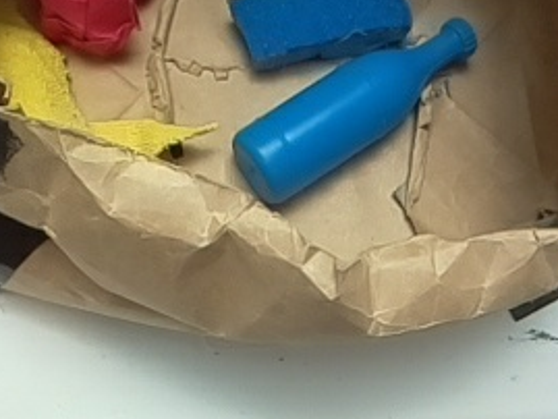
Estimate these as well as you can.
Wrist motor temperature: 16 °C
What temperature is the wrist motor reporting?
The wrist motor is reporting 16 °C.
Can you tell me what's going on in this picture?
A crumpled brown paper container sits on a white surface, seen from above. Inside it are a blue bottle, a blue block-like piece, a rough yellow piece and a pinkish-red object.
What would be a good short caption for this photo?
Colorful objects in crumpled brown paper
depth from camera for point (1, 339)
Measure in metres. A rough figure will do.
Around 0.26 meters.
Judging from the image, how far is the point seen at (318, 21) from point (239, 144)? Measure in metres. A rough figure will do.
Around 0.06 meters.
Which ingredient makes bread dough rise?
Yeast
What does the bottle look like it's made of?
Plastic
